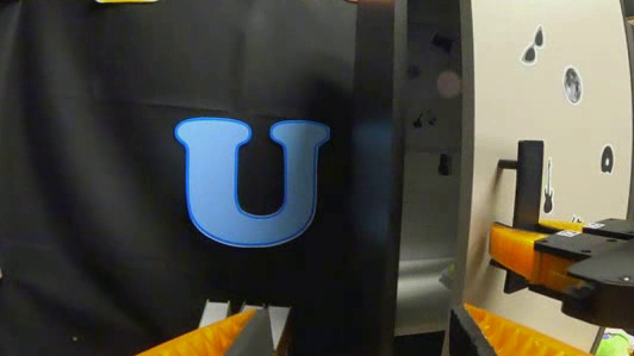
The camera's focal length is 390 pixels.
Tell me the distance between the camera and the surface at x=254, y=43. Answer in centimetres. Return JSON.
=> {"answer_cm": 76.5}
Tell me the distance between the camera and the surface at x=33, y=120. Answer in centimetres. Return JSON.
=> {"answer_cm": 68.9}
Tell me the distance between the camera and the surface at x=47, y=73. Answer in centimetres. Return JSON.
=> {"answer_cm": 68.0}
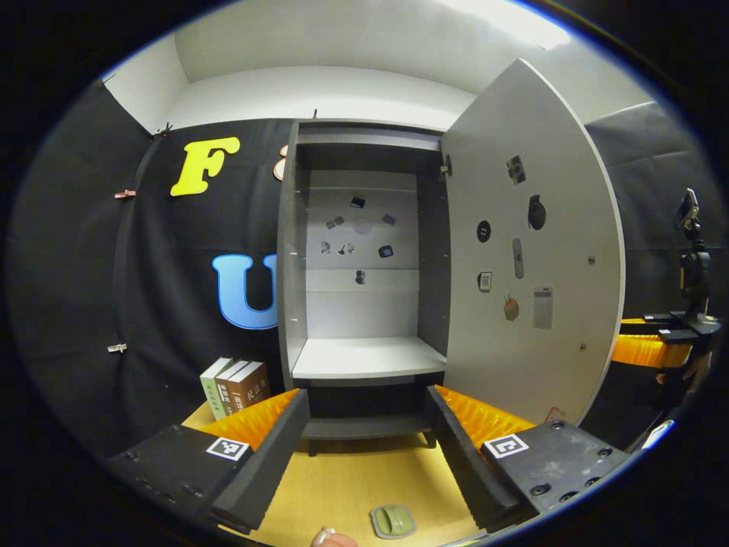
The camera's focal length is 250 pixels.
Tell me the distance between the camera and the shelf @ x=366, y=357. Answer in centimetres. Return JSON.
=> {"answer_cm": 56.0}
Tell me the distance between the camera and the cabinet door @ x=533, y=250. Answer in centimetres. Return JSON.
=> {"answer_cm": 25.8}
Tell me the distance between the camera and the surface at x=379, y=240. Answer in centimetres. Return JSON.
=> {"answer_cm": 77.3}
